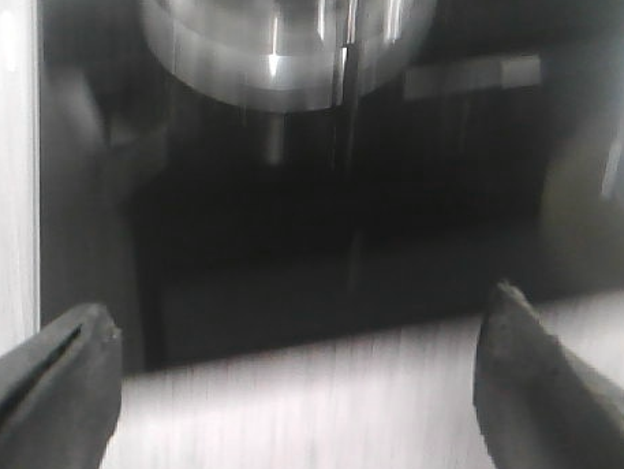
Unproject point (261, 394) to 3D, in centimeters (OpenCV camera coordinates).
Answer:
(-2.2, 6.8, 29.0)

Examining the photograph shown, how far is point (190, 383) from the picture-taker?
292 millimetres

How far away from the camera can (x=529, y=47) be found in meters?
0.361

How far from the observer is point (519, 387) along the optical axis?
0.103 meters

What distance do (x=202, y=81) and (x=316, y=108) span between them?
6.2 centimetres

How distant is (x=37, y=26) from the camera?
1.205 ft

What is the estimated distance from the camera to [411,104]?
0.345 metres

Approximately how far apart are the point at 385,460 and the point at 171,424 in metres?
0.090

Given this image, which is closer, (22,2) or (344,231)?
(344,231)

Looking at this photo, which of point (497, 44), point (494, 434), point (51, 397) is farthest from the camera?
point (497, 44)

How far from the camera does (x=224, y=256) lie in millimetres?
311

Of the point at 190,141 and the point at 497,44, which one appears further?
the point at 497,44

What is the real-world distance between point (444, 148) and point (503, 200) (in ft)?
0.128

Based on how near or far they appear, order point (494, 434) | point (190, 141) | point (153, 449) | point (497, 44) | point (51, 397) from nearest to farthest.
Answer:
point (51, 397) < point (494, 434) < point (153, 449) < point (190, 141) < point (497, 44)

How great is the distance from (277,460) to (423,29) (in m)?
0.235

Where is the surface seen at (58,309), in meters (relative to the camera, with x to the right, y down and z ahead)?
(-0.113, 0.033, 0.302)

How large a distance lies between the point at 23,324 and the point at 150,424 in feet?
0.242

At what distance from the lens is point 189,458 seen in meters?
0.280

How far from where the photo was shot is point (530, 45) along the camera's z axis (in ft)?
1.183

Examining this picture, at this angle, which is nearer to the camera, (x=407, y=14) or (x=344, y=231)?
(x=344, y=231)

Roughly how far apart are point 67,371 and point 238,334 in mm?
206

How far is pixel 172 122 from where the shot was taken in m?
0.341

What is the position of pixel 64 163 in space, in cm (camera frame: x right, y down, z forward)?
(-12.2, -3.5, 33.2)
